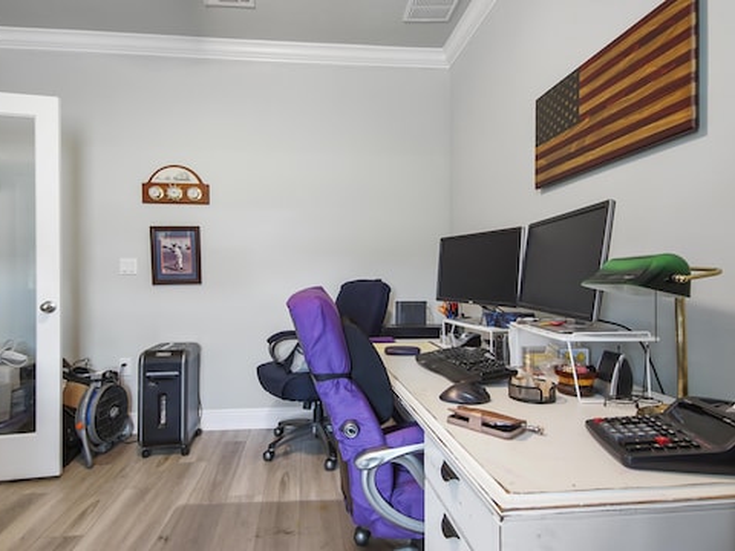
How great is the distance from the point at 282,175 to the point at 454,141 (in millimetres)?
1311

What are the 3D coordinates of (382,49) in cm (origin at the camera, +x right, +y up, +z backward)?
(10, 168, -281)

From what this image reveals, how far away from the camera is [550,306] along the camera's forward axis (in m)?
1.28

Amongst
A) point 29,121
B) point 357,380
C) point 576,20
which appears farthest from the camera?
point 29,121

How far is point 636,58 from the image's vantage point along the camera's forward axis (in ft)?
4.19

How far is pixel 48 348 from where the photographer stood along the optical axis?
1968 mm

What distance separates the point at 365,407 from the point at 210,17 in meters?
2.63

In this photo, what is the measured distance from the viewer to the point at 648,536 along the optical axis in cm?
61

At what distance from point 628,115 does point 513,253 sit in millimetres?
579

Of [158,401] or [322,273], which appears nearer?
[158,401]

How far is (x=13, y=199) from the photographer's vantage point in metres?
2.08

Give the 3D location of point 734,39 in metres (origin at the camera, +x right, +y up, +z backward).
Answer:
(0.94, 0.61, -1.03)

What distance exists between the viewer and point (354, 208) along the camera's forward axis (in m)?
2.83

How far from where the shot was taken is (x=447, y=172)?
2.96 metres

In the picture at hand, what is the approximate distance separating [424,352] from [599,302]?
768 mm

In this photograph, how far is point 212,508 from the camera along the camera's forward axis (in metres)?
1.77

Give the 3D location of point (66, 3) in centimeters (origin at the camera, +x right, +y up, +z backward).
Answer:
(-186, 167, -219)

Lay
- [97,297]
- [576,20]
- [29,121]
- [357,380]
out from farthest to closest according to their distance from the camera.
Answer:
[97,297] > [29,121] > [576,20] > [357,380]

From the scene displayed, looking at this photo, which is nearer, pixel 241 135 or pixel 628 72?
pixel 628 72

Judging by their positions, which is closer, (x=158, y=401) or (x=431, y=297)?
(x=158, y=401)

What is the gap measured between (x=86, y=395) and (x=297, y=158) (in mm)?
2060

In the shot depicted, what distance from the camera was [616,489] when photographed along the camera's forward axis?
62 centimetres

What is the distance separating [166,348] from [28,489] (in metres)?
0.95
